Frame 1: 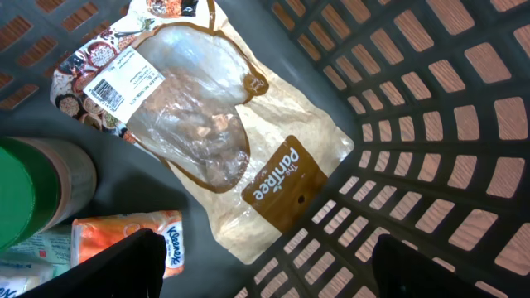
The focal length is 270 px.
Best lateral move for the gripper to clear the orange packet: right.
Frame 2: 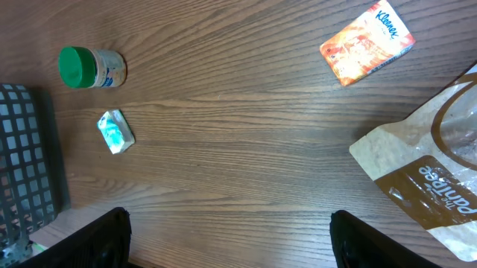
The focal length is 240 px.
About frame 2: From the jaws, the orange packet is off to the right as seen in the photo.
